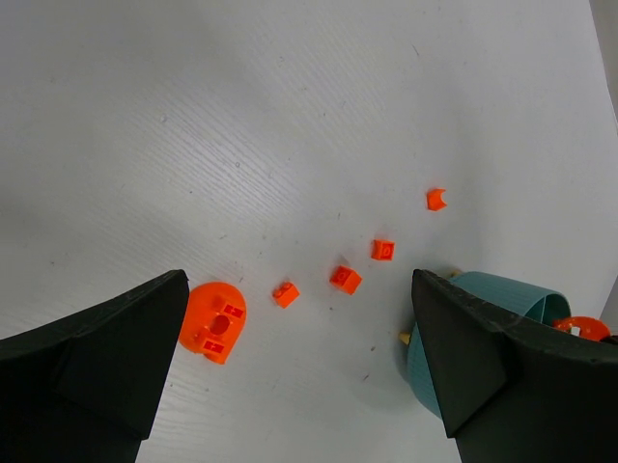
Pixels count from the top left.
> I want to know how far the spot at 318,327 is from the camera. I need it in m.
0.295
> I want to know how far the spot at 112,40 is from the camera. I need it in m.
0.181
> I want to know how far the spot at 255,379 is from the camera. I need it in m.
0.269
